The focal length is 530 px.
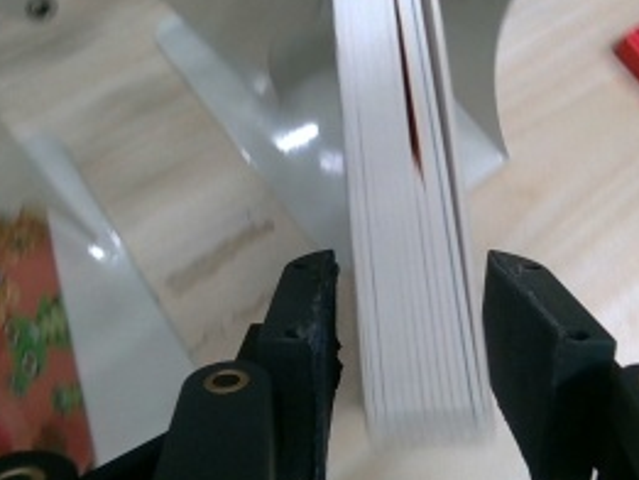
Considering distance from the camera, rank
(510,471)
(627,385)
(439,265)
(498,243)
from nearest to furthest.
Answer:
(627,385)
(439,265)
(510,471)
(498,243)

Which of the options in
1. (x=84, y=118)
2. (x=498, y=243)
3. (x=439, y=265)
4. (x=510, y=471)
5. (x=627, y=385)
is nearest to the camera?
(x=627, y=385)

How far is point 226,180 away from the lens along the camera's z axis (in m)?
0.214

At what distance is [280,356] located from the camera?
74 mm

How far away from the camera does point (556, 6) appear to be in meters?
0.235

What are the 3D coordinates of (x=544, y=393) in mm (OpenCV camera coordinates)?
(33, 22, 74)

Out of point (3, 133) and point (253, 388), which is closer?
point (253, 388)

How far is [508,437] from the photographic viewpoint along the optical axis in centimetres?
18.3

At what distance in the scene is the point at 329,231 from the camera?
20.6 cm

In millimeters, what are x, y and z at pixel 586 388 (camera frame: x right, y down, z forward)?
(37, 21, 70)

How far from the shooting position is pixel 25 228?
0.636 feet

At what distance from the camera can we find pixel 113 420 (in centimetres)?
18.8

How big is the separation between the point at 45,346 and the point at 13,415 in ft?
0.096

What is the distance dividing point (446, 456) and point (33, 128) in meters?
0.204

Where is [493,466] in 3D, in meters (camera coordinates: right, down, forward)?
(0.062, 0.080, 0.180)

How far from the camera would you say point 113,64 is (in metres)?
0.231

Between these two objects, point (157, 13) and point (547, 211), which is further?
point (157, 13)

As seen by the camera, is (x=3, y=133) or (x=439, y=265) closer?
(x=439, y=265)

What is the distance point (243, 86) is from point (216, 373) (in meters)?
0.174

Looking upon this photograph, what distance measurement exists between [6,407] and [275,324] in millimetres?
115

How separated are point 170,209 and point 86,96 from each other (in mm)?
61

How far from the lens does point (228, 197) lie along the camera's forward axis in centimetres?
21.2
